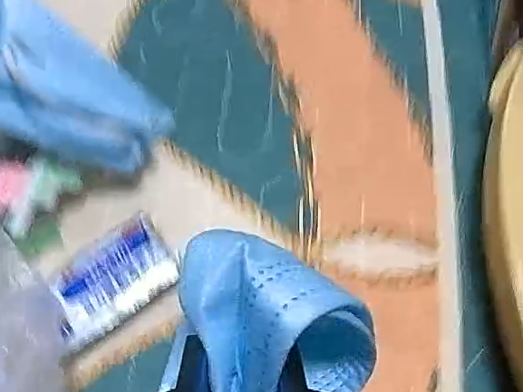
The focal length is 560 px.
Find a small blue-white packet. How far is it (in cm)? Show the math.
Location: (113, 282)
Edges: (85, 251), (132, 318)
Size in pixels = √((132 − 85)² + (318 − 251)²) = 82 px
Real size ≈ 2.9 cm
Depth = focal length × real size / size in pixels = 560 × 2.9 / 82 = 19.8 cm
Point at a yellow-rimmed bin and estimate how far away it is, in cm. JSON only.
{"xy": [512, 210], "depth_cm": 16.5}
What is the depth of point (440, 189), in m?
0.201
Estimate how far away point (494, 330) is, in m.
0.177
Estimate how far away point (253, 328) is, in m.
0.109
